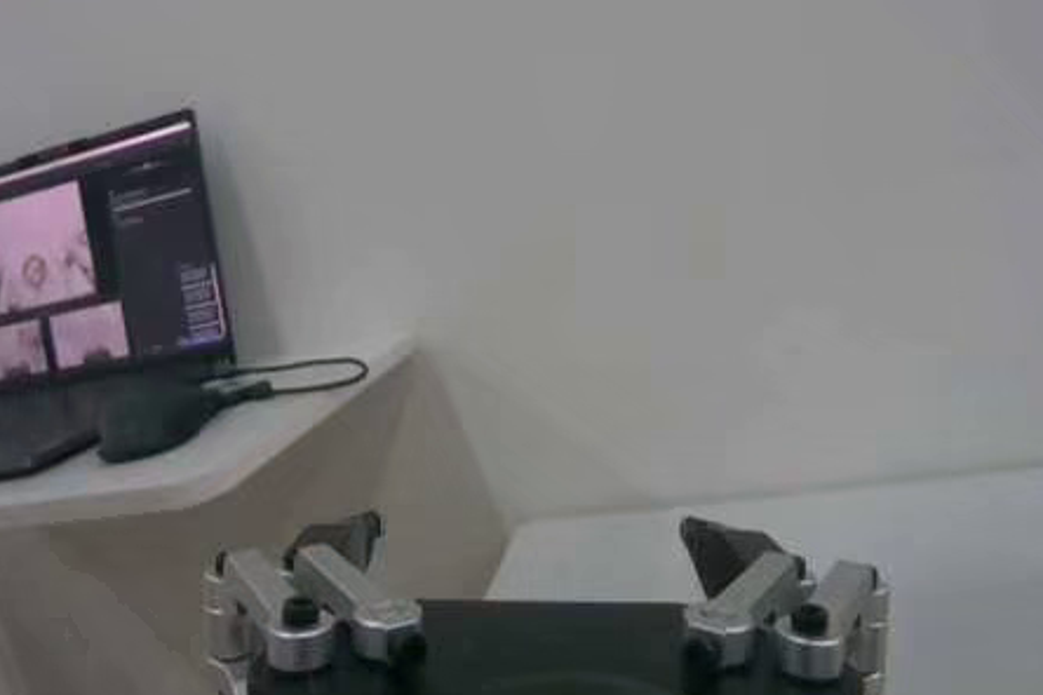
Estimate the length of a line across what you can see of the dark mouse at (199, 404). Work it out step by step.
Actual span ≈ 12.3 cm
Endpoints: (98, 432), (266, 386)
Span in pixels = sqrt((266 - 98)^2 + (432 - 386)^2) = 174 px
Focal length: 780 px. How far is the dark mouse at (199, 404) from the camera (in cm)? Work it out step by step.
Depth = focal length * actual span / span in pixels = 780 * 12.3 / 174 = 55.1 cm
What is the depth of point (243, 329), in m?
0.816
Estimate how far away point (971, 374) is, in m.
0.634
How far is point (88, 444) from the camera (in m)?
0.580
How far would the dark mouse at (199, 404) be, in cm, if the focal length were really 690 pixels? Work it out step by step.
Depth = focal length * actual span / span in pixels = 690 * 12.3 / 174 = 48.8 cm
